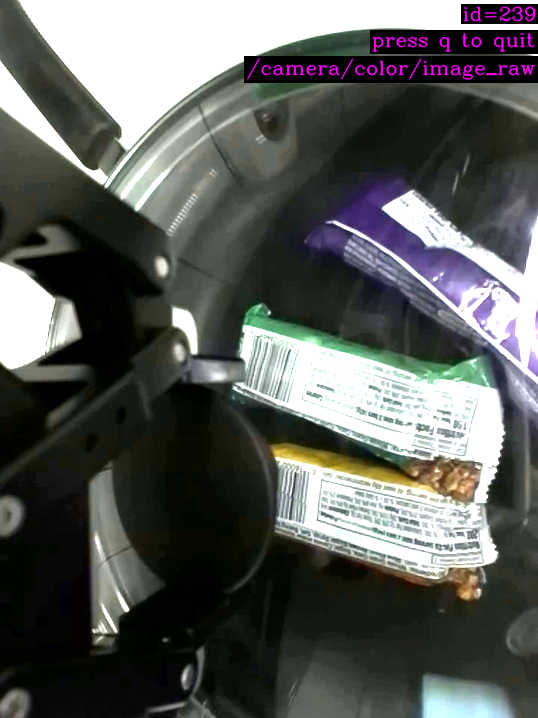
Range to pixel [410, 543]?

About 0.210 m.

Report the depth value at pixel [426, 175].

About 0.229 m.

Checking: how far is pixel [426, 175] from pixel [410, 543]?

About 0.150 m.

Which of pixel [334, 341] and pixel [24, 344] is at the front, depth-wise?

Pixel [334, 341].

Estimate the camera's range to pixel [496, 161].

About 0.213 m.

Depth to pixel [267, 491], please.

About 0.140 m.

